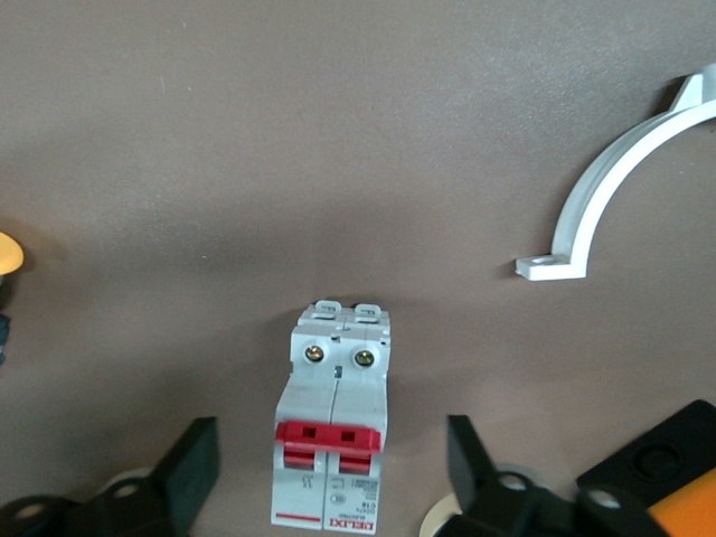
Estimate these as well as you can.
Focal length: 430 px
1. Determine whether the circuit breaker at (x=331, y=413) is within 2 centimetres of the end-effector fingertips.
Nope.
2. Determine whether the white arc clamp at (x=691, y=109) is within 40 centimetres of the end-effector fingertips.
Yep.
